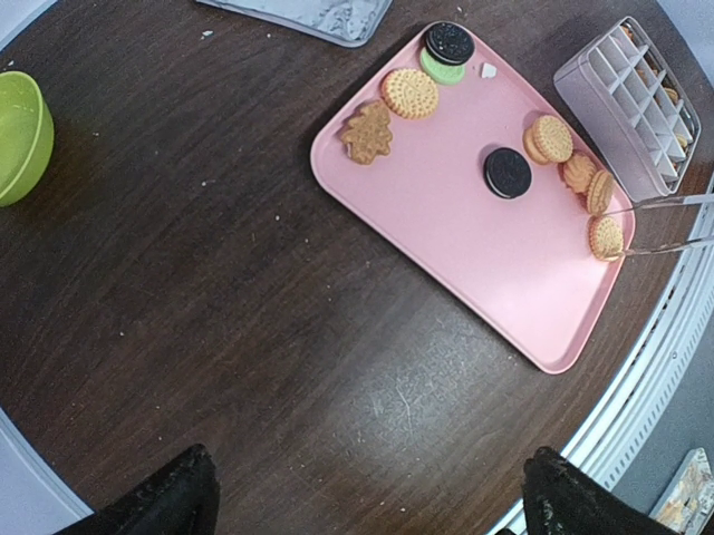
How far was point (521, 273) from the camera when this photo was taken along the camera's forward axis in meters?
0.32

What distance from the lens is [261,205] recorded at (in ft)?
0.88

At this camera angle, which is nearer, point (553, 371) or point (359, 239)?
point (359, 239)

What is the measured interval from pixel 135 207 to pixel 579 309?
40.6 cm

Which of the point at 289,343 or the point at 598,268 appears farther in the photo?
the point at 598,268

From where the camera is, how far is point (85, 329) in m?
0.23

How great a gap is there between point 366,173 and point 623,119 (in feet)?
0.90

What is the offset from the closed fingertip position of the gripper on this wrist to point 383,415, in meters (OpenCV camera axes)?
(0.012, 0.056, 0.193)

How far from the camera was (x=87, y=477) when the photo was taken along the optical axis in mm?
226

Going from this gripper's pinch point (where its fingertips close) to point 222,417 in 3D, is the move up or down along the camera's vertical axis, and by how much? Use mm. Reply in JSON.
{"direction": "down", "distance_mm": 52}

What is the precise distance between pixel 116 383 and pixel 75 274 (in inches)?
3.59

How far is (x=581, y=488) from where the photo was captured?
6.6cm

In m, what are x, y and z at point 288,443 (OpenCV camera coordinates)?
(-0.061, 0.127, 0.268)

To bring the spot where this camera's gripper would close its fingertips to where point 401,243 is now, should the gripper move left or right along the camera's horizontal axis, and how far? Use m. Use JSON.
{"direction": "right", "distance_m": 0.025}

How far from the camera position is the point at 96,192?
9.34 inches

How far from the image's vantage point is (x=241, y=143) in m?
0.27

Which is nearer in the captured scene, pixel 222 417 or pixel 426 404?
pixel 222 417

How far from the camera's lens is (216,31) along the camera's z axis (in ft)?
0.85

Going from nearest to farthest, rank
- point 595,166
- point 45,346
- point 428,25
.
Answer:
point 45,346 → point 428,25 → point 595,166

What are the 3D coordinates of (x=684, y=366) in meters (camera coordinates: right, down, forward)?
(0.441, 0.121, 0.383)

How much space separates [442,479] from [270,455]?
15.1cm

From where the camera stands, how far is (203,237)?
0.26 metres

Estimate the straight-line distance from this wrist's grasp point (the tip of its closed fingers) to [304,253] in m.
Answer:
0.20

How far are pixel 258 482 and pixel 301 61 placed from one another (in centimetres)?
34.7

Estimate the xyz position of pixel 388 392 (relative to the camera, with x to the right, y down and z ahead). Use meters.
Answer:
(0.017, 0.090, 0.288)

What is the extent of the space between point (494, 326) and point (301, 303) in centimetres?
15.7

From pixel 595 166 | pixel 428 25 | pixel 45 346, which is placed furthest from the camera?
pixel 595 166
